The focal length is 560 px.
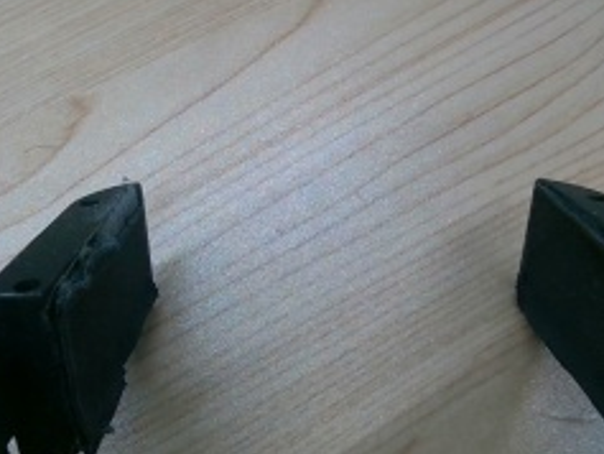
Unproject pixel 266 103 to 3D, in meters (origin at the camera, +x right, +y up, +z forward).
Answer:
(-0.008, 0.028, 0.125)

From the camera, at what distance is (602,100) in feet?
0.413

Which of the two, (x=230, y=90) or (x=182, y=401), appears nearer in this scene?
(x=182, y=401)

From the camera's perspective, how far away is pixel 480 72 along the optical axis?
12.9 cm

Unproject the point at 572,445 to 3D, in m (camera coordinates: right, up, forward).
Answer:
(0.046, -0.037, 0.094)

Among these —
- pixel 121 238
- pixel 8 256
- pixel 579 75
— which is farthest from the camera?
pixel 579 75

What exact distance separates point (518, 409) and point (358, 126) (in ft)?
0.215

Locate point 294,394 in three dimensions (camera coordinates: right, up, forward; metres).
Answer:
(-0.001, -0.030, 0.097)

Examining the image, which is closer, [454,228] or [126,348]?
[126,348]

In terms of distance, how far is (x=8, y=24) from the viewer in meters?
0.135

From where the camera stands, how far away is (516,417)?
0.096m

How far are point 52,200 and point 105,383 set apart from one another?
0.053 metres

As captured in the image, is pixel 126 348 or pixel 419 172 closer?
pixel 126 348

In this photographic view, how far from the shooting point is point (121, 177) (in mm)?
116

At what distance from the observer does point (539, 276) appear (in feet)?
0.291

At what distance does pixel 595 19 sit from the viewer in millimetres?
137

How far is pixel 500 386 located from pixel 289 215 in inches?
2.01

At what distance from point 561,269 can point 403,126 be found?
5.2 cm

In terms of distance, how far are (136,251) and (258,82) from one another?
57mm

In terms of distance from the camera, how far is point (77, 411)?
68 millimetres

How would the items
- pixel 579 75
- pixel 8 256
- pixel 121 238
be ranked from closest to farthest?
pixel 121 238
pixel 8 256
pixel 579 75

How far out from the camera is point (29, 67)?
0.129 meters

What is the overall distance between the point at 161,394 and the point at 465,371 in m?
0.054
